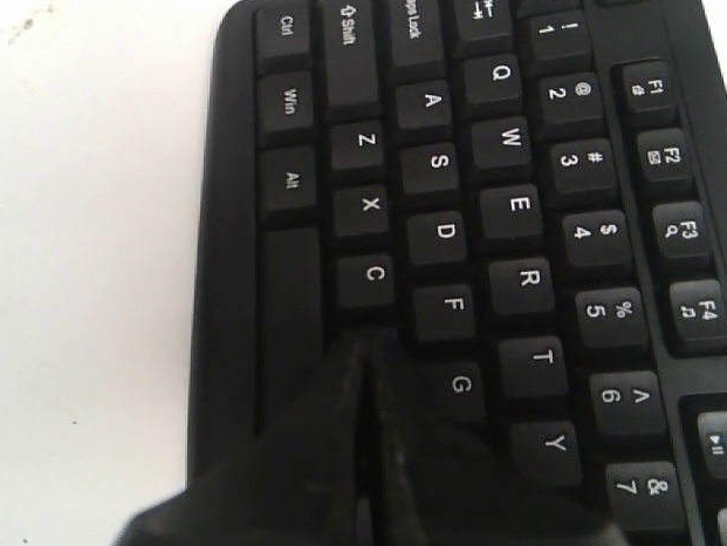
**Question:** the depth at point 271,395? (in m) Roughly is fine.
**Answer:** Point 271,395 sits about 0.15 m away.

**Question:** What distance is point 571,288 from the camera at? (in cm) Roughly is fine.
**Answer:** That's 14 cm.

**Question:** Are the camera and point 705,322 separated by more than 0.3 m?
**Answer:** no

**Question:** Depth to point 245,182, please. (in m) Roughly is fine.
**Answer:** I'd estimate 0.16 m.

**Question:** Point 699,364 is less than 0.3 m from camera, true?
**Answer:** yes

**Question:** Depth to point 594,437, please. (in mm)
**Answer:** It's roughly 131 mm from the lens.

